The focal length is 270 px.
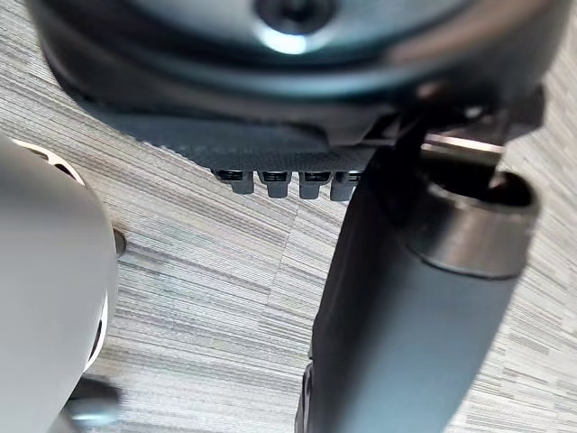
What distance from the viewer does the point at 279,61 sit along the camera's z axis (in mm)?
40

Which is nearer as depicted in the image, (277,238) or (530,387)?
(277,238)

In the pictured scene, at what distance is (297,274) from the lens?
2.107 feet

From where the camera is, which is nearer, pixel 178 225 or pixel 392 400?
pixel 392 400

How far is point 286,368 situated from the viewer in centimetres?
63.5

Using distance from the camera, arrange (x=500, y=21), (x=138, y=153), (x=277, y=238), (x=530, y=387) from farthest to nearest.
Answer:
(x=530, y=387)
(x=277, y=238)
(x=138, y=153)
(x=500, y=21)

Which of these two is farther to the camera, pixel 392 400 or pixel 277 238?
pixel 277 238

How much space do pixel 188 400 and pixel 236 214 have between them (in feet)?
1.304

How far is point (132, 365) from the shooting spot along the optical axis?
512mm

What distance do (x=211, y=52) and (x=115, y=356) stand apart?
2.052 feet

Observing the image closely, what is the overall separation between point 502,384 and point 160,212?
1221 millimetres

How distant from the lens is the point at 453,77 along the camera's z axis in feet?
0.134

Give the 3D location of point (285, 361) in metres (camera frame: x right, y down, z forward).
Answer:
(-0.036, 0.308, 0.634)

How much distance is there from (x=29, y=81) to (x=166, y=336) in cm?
50.6

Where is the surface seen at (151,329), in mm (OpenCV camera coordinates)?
(-289, 193, 524)

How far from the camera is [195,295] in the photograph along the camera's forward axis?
55.4cm

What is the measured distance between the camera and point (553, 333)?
1063 millimetres

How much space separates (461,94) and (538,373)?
4.790 ft

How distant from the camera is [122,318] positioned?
504mm

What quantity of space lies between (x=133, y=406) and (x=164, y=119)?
2.151 feet

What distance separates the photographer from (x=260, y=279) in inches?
23.92

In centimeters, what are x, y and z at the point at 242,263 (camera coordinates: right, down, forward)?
(-12.8, 7.4, 59.0)

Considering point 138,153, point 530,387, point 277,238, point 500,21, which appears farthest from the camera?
point 530,387
